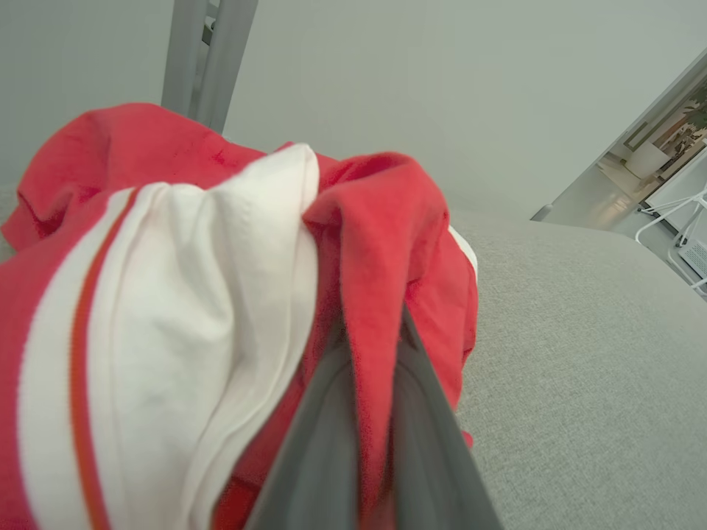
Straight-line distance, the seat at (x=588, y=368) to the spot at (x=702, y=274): 316.4 centimeters.
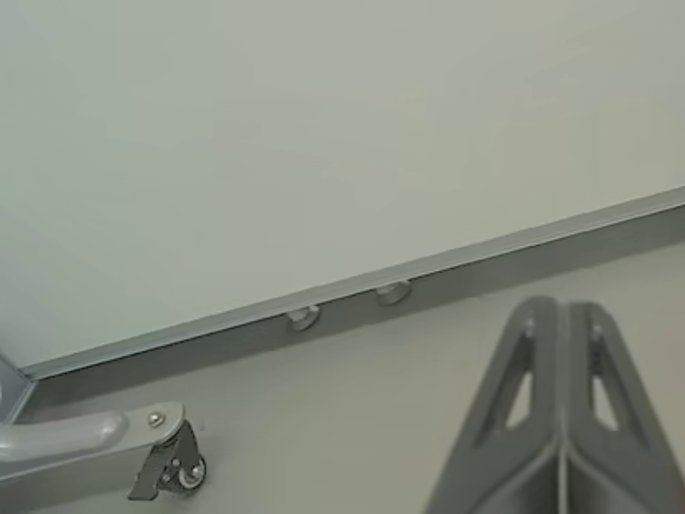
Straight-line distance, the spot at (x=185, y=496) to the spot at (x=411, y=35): 47.1 centimeters.
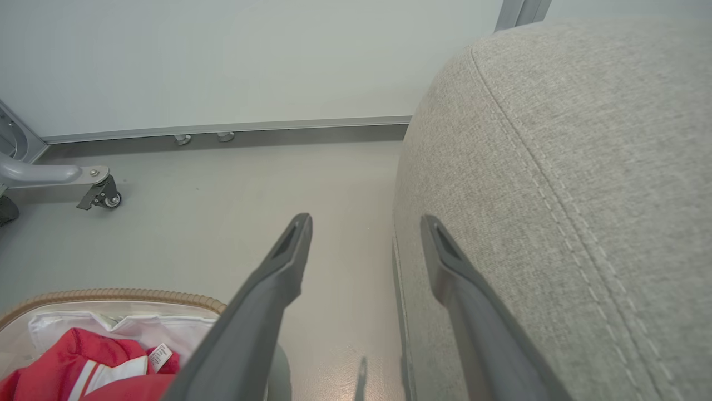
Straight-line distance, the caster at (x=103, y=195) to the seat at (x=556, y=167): 69.5 centimeters.
